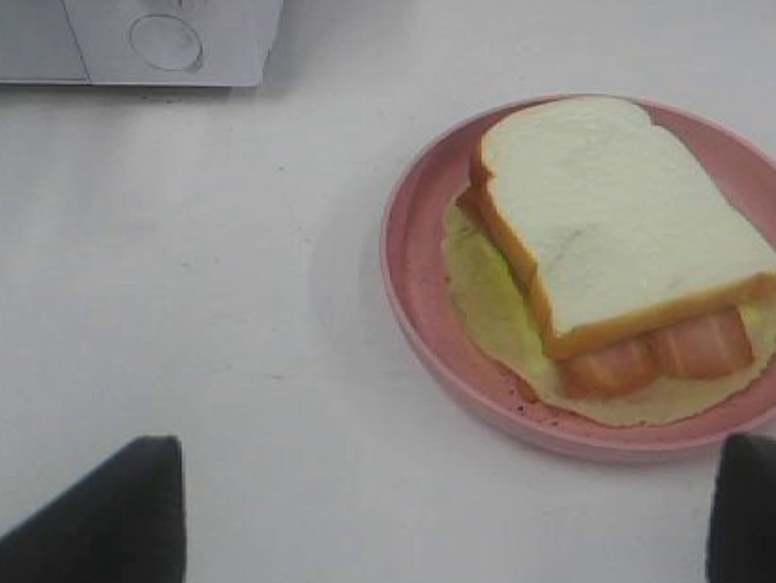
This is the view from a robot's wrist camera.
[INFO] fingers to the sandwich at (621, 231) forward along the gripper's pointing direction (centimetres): 28.5
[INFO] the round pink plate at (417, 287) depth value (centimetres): 44.0
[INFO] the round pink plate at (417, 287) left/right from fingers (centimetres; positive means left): 1.0
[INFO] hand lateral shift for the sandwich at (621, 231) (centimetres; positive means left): -8.0
